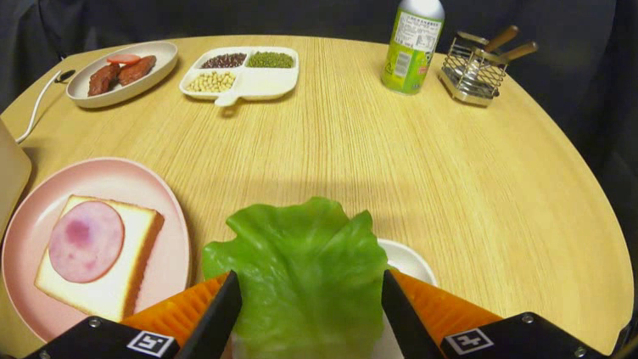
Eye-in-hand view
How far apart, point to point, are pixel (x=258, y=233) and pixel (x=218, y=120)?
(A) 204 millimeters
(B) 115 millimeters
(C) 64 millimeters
A
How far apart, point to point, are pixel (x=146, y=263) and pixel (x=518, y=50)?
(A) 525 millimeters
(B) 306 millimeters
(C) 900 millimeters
A
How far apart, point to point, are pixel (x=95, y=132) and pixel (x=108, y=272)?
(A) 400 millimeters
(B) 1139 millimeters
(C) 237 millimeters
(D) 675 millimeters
C
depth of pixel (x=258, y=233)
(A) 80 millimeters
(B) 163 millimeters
B
